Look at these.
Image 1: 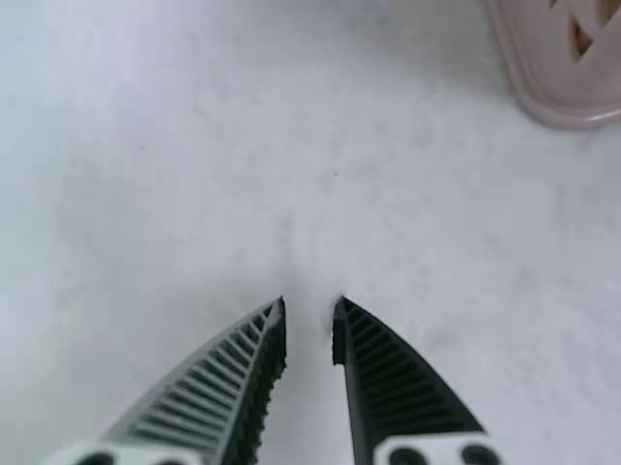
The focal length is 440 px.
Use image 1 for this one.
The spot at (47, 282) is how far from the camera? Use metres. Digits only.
0.172

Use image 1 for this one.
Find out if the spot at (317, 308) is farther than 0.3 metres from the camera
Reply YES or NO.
NO.

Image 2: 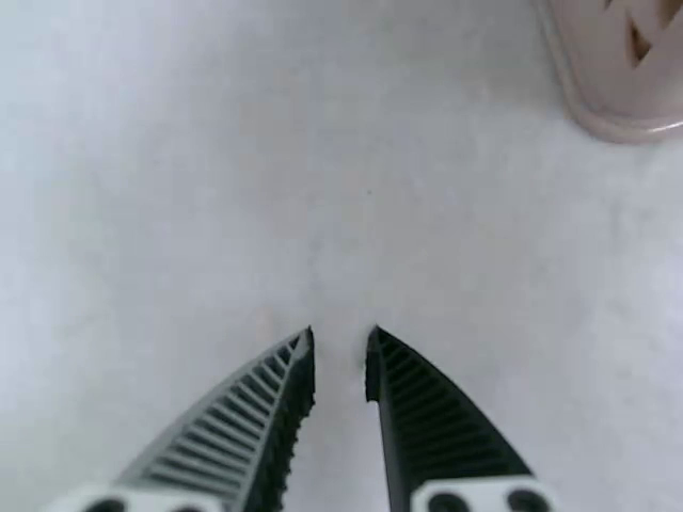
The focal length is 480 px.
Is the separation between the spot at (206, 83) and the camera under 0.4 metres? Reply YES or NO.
YES.

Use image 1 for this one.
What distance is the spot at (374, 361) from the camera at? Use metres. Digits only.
0.105

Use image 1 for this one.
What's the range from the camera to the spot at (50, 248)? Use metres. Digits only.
0.172

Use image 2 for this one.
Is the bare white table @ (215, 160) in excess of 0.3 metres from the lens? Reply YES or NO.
NO.

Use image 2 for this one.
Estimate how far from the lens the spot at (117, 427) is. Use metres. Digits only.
0.166

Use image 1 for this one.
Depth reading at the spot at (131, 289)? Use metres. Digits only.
0.167

